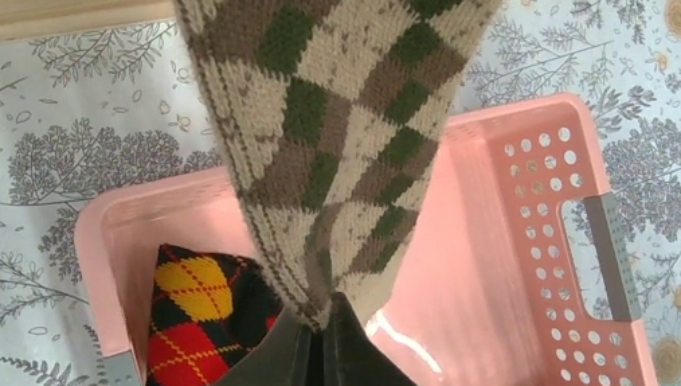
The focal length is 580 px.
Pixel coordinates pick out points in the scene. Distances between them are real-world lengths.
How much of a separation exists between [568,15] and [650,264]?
8.49 inches

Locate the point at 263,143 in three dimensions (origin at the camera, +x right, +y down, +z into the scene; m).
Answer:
(-0.013, -0.008, 0.096)

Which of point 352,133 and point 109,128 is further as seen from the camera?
point 109,128

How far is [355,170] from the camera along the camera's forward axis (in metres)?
0.13

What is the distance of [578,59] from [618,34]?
0.06m

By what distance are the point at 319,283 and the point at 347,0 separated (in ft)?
0.19

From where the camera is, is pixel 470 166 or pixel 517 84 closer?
pixel 470 166

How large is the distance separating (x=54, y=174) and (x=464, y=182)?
0.856 ft

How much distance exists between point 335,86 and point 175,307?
19.8cm

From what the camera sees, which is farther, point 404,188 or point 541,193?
point 541,193

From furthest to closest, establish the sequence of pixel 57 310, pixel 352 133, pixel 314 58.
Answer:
pixel 57 310
pixel 352 133
pixel 314 58

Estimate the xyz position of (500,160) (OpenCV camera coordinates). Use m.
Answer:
(0.113, -0.022, 0.413)

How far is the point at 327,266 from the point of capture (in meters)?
0.13

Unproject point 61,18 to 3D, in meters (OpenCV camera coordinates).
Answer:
(-0.142, -0.088, 0.294)

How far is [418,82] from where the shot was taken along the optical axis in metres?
0.13

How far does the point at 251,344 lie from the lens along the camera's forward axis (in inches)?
11.92

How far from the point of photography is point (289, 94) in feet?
0.32

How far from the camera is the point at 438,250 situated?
0.39m

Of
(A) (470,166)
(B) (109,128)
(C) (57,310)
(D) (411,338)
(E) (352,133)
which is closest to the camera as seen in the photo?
(E) (352,133)

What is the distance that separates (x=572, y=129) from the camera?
35.6 centimetres

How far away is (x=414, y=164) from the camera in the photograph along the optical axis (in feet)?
0.49

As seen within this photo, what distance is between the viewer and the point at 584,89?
473 millimetres

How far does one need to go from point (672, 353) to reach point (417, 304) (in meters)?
0.26
